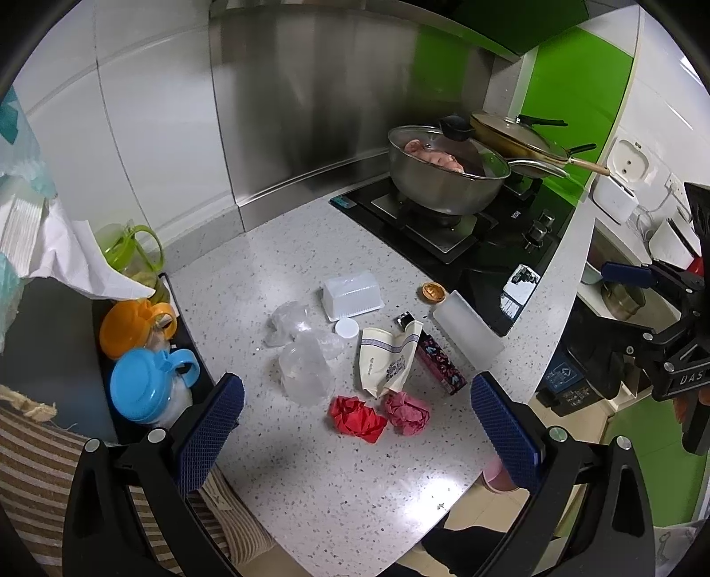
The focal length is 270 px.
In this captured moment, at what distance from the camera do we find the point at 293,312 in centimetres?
34.0

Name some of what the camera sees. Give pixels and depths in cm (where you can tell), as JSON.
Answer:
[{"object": "pink paper ball", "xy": [405, 412], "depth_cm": 26.7}, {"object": "dark patterned box", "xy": [437, 363], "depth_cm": 32.5}, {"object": "white tub", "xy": [353, 294], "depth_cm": 35.5}, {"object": "cream paper bag", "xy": [387, 360], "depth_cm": 33.4}, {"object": "white cap", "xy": [346, 328], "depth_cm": 35.8}, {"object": "clear plastic cup", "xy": [305, 369]}]

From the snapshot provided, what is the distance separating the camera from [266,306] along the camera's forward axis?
38.4 cm

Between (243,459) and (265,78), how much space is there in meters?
0.524

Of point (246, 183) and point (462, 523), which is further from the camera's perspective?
point (462, 523)

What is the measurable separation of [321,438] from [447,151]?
0.551m

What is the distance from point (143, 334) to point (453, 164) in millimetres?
518

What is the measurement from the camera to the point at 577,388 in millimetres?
862

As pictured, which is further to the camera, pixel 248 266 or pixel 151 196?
pixel 248 266

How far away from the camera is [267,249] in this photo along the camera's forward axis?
0.452 metres

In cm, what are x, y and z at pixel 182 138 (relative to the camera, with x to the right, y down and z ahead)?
(-25.2, -23.4, 28.0)

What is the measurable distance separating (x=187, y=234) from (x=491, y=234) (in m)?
0.580

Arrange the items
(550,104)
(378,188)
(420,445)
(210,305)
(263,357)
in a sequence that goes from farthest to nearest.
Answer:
(550,104) > (378,188) > (210,305) > (263,357) > (420,445)

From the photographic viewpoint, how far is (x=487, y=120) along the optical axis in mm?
575

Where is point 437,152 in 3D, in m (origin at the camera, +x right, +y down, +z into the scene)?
(0.140, -0.259, 0.413)

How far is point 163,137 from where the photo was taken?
25.7 cm

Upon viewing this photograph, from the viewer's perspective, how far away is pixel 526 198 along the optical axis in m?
0.634

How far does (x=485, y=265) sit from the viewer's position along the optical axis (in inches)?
17.88
